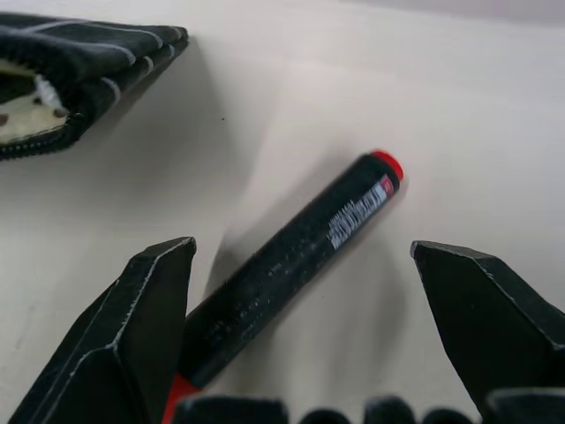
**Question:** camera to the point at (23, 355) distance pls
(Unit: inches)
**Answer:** roughly 3.9in

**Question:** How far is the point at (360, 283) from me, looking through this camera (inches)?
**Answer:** roughly 4.4in

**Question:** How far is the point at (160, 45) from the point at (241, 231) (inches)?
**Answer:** roughly 3.0in

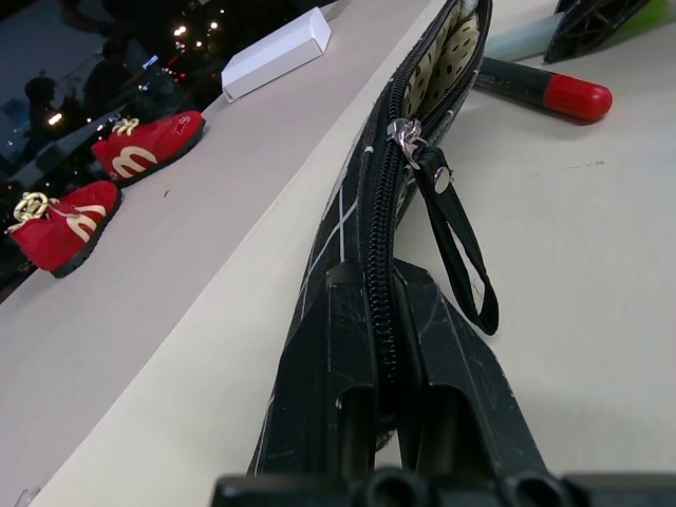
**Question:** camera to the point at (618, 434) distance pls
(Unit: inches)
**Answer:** roughly 4.6in

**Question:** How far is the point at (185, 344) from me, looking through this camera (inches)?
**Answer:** roughly 9.8in

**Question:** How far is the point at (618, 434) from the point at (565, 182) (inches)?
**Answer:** roughly 4.5in

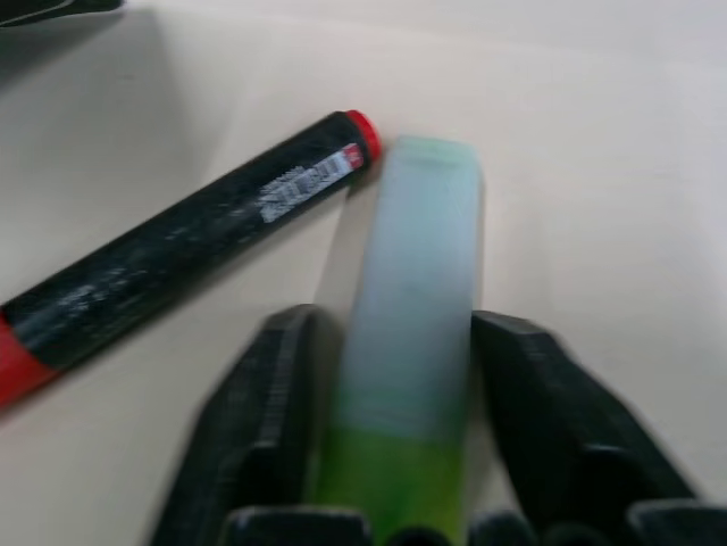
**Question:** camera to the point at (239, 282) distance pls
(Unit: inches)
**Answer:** roughly 4.4in

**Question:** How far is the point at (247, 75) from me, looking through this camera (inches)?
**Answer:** roughly 5.9in

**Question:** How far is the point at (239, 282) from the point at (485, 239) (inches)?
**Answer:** roughly 2.5in

